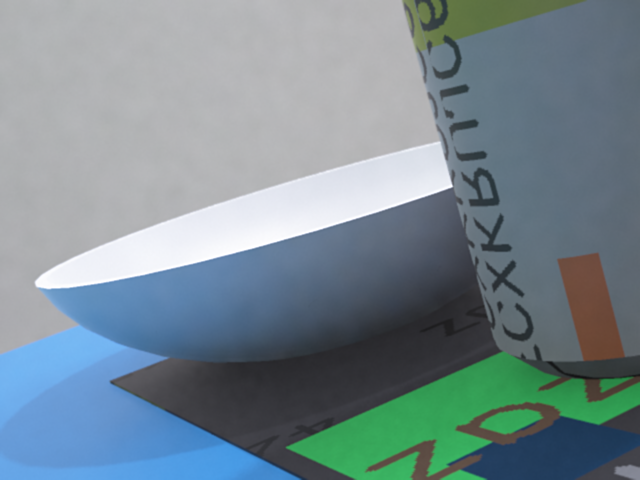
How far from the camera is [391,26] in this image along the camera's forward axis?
3.05m

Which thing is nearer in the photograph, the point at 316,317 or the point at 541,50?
the point at 541,50

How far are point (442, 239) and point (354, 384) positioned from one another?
3.9cm

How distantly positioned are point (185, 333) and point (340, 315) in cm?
3.8

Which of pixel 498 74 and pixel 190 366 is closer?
pixel 498 74

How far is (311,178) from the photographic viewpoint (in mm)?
391

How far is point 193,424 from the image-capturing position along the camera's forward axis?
9.91 inches

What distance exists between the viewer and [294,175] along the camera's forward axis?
310.6cm

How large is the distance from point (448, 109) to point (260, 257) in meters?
0.06

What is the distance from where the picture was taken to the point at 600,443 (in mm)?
170

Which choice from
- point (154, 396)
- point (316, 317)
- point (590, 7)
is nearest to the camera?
point (590, 7)

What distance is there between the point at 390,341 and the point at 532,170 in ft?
0.31

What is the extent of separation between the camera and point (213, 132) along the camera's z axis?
3088 mm

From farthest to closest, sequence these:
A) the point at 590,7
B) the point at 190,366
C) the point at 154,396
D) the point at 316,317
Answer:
1. the point at 190,366
2. the point at 154,396
3. the point at 316,317
4. the point at 590,7

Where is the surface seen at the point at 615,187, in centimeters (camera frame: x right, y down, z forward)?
(5.1, -0.9, 18.3)

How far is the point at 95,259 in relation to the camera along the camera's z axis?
0.34 m

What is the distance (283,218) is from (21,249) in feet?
9.45

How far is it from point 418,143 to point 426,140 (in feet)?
0.08

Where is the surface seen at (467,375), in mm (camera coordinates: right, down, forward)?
(31, 29, 226)

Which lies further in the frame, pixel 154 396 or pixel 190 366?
pixel 190 366

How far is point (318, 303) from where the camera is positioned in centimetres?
24.7

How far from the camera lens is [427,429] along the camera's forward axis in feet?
0.66

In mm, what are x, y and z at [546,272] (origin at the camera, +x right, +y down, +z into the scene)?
(41, 6, 193)
